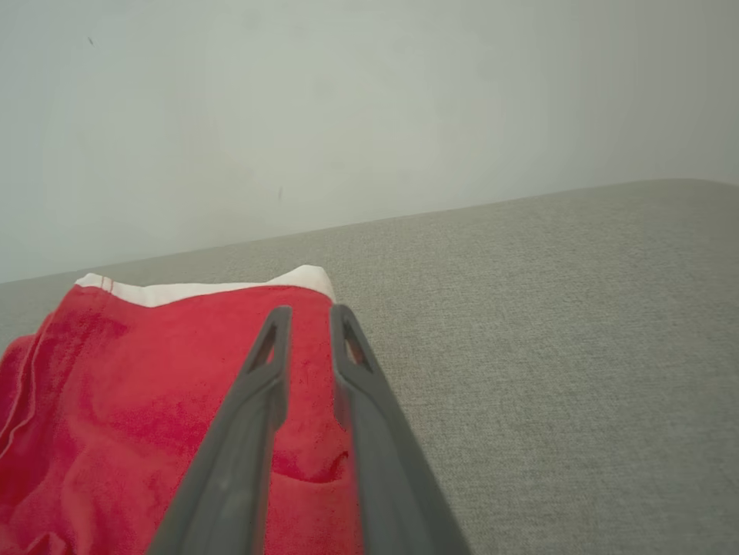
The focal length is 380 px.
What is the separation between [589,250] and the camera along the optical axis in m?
0.29

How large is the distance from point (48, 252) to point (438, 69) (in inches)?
26.69

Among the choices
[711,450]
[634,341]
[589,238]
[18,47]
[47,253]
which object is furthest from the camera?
[47,253]

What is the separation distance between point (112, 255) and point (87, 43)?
0.31 m

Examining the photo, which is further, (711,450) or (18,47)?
(18,47)

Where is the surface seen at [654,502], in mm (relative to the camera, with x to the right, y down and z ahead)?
(108, 85, 144)

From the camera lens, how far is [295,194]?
0.55m

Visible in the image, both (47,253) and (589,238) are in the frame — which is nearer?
(589,238)

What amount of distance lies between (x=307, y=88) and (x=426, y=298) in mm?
354

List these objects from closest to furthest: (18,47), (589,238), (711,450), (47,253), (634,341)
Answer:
(711,450) → (634,341) → (589,238) → (18,47) → (47,253)

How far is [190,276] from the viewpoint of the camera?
1.133ft

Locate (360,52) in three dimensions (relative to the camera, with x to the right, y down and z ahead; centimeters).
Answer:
(-1.2, -26.6, 46.6)

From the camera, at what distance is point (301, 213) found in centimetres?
56.1

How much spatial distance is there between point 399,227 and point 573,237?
0.484ft

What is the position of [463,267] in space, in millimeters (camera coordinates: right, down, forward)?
(68, -7, 290)

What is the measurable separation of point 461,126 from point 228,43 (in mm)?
305

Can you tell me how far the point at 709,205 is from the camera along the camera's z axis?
13.37 inches

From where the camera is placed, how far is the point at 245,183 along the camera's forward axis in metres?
0.54

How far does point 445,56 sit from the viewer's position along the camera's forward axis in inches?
18.50

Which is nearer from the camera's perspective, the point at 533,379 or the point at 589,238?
the point at 533,379

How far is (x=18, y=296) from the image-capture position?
1.255 ft

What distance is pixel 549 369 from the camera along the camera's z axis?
0.656 ft

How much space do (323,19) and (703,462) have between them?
51.0cm
